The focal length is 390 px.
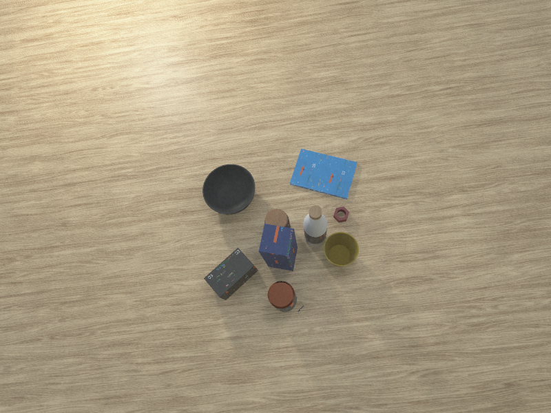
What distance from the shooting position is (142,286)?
110.7 centimetres

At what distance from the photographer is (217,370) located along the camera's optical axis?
1.015m

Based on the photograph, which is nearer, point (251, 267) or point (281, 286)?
point (281, 286)

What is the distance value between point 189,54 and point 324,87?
491 millimetres

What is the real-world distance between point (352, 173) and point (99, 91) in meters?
0.907

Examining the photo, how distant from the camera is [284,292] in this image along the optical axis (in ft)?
3.097

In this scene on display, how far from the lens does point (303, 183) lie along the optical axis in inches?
45.35

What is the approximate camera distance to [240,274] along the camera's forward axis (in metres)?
1.018

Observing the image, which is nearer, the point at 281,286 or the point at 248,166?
the point at 281,286

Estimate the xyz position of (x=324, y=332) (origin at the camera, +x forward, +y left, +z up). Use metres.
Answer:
(1.020, -0.129, -0.330)

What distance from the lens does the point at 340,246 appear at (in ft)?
3.562

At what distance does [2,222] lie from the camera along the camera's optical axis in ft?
3.994

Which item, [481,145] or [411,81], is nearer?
[481,145]

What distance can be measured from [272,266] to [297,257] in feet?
0.252

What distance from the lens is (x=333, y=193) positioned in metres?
1.133

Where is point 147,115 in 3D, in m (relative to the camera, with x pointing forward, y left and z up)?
(1.295, 0.426, 0.300)

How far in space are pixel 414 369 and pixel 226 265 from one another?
542 mm
